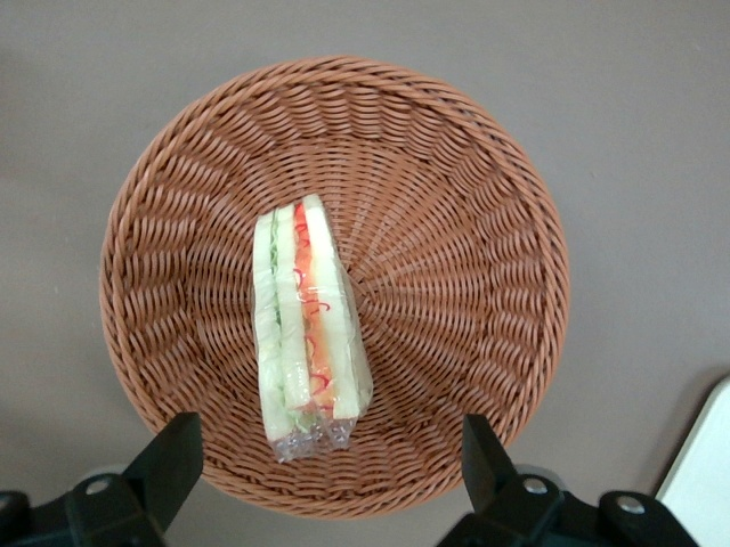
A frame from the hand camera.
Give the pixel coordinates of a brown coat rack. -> brown coat rack not found
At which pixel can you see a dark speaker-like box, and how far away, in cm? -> not in this picture
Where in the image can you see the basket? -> (457, 284)
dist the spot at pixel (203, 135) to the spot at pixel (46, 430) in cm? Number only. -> 26.4
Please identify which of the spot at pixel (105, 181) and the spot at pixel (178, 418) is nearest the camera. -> spot at pixel (178, 418)
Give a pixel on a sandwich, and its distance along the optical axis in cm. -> (306, 320), 23.3 cm
